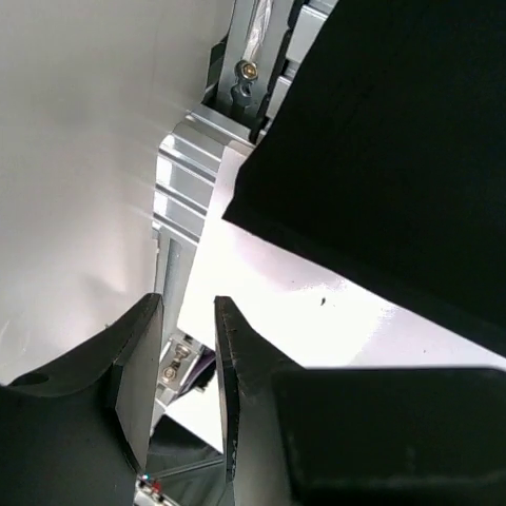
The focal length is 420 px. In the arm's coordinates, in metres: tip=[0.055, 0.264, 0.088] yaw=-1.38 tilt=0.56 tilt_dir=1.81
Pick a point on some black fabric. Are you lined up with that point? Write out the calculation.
Black fabric: at (395, 173)
Going straight down, the gripper lands at: (281, 179)
Gap right in the picture ≈ 0.044 m
Gap up in the picture ≈ 0.024 m
Picture right, in the arm's axes = (cos(yaw), sin(yaw)) = (cos(-1.38), sin(-1.38)) = (0.190, -0.982)
Picture up, in the arm's axes = (-sin(yaw), cos(yaw)) = (0.982, 0.190)
Move = gap right · picture right + gap up · picture up = 0.044 · (0.190, -0.982) + 0.024 · (0.982, 0.190) = (0.032, -0.039) m
New position = tip + move = (0.055, 0.264) + (0.032, -0.039) = (0.087, 0.225) m
Length of the move = √(0.032² + (-0.039)²) = 0.050 m
Lined up (within 0.02 m)? 0.050 ≥ 0.02, so no
